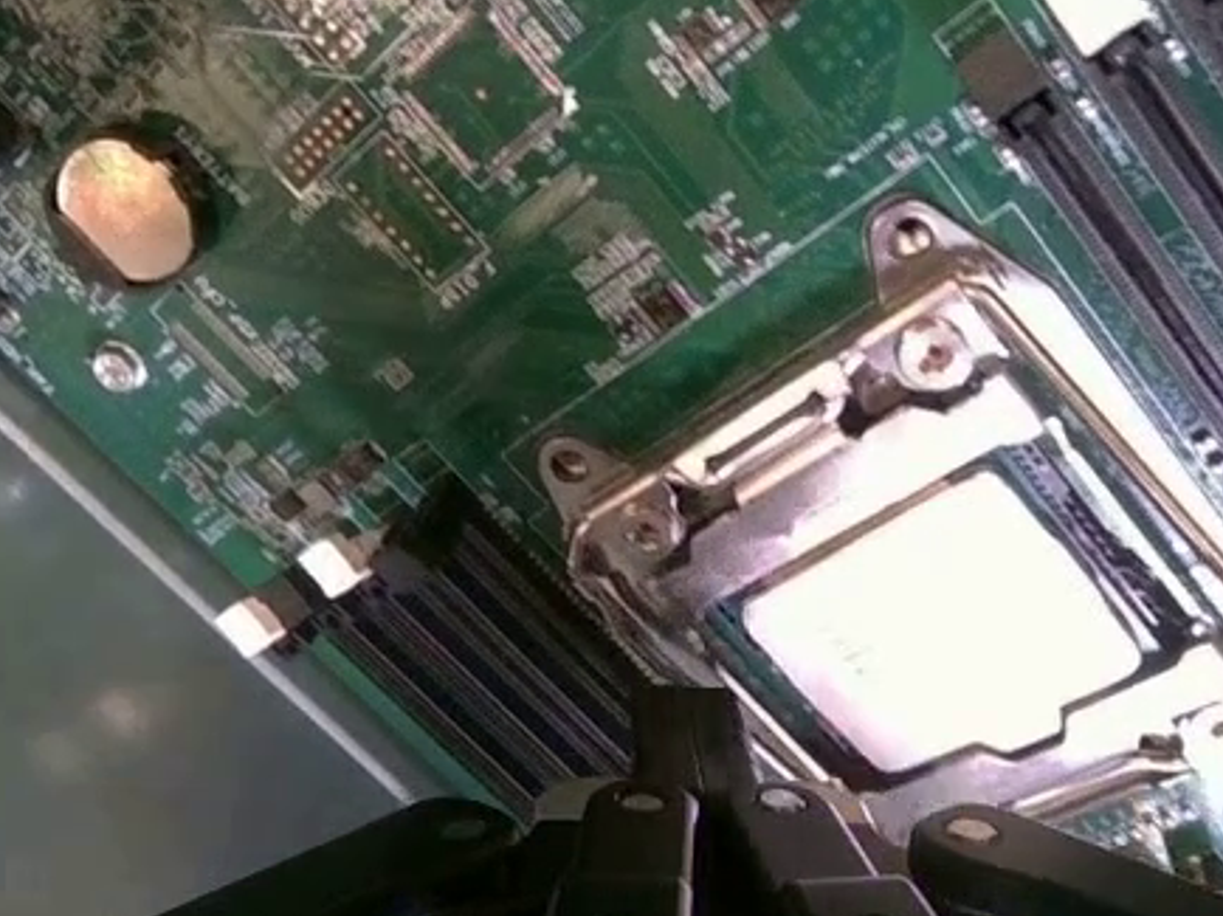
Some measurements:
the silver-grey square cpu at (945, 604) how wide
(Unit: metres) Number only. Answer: 0.042
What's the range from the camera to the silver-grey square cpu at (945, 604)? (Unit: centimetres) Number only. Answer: 14.8
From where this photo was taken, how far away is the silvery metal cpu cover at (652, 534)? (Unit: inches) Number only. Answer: 6.1
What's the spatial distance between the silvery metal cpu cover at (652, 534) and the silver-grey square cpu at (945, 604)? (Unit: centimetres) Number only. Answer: 4.0
